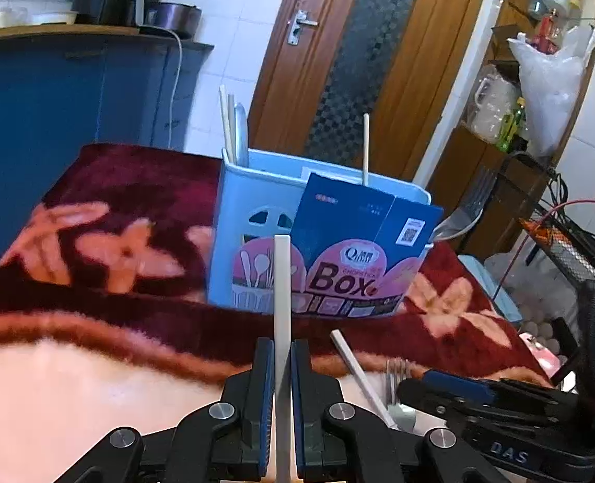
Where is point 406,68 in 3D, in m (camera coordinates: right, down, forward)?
(0.508, -0.807, 1.281)

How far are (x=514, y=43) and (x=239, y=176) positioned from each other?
811 millimetres

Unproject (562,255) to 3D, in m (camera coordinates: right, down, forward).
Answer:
(0.440, 0.013, 0.401)

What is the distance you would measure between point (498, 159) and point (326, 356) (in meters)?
1.007

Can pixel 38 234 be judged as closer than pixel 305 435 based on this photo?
No

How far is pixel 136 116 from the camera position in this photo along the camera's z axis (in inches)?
37.27

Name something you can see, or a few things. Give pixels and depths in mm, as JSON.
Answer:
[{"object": "white plastic fork", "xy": [283, 434], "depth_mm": 110}, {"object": "blue utensil box", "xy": [318, 246], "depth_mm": 226}]

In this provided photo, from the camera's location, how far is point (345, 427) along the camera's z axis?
0.069 metres

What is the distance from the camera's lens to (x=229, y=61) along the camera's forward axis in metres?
1.333

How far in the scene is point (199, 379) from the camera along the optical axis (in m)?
0.180

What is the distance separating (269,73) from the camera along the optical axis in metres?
1.332

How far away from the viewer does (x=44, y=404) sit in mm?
124

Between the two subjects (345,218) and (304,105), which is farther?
(304,105)

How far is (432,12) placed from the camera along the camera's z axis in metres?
1.120

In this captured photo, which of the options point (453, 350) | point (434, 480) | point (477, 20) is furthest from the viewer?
point (477, 20)

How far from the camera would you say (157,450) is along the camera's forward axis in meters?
0.061

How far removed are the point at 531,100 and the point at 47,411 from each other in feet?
3.240

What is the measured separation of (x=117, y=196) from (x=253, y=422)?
13.05 inches
